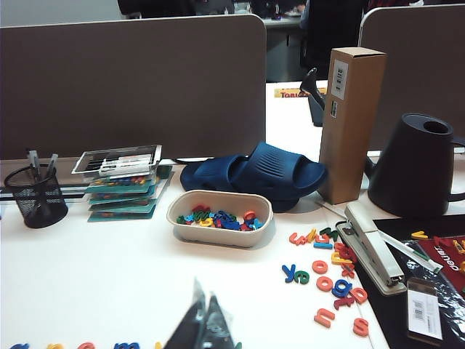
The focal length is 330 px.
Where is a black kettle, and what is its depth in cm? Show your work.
Position in the image: (410, 176)
Edge pixels: (414, 113), (414, 217)
Size in pixels = 217 - 113 = 104 px
Physical size: about 19.5 cm
Distance = focal length * physical size / size in pixels = 330 * 19.5 / 104 = 61.9 cm
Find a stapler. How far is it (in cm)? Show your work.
Position in the image: (359, 232)
Edge pixels: (345, 211), (399, 292)
Size in pixels = sqrt((399 - 345)^2 + (292 - 211)^2) = 97 px
Physical size: about 15.0 cm
Distance = focal length * physical size / size in pixels = 330 * 15.0 / 97 = 51.0 cm
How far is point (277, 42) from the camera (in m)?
3.72
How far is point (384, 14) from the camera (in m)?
0.65
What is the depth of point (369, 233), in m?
0.53
